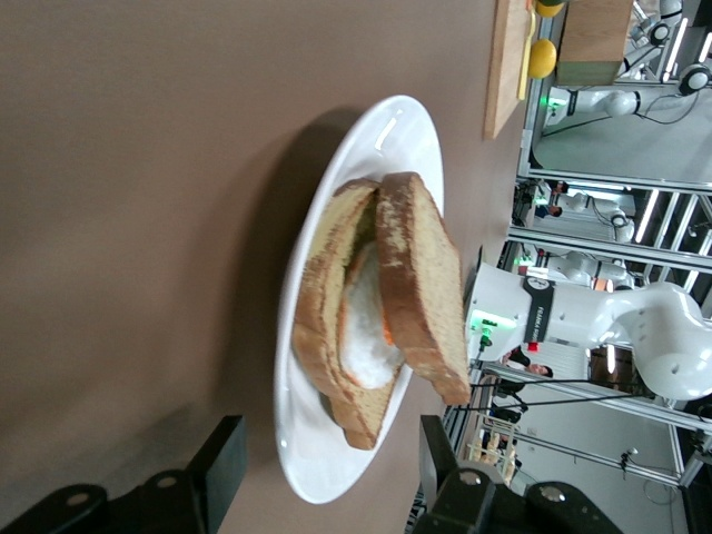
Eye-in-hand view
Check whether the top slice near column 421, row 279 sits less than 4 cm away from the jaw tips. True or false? False
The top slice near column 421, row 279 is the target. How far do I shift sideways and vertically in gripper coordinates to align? Right by 4.0 cm, up by 5.5 cm
